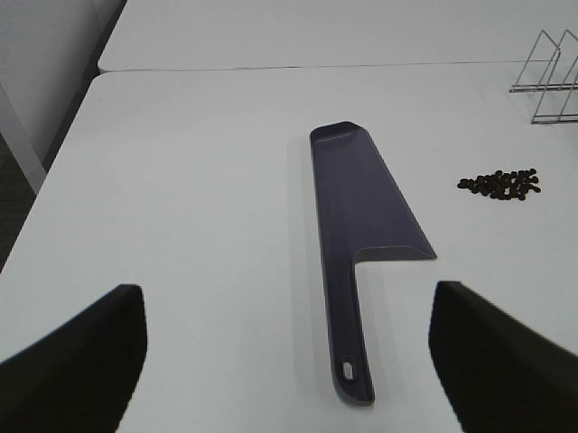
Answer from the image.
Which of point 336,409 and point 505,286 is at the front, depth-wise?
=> point 336,409
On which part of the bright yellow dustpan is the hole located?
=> The dustpan is not bright yellow but very dark, and its hole is near the end of the handle.
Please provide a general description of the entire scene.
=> A dark dustpan lies on a plain white surface, with a small pile of dark, bean-like pieces to its right. Part of a white wire rack is visible in the upper right corner. The dark, blurred tips of a gripper intrude at the lower left and lower right.
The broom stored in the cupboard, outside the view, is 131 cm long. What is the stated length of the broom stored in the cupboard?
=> 131 cm
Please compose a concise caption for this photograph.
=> A dark dustpan rests beside a small heap of dark pieces on a white surface.
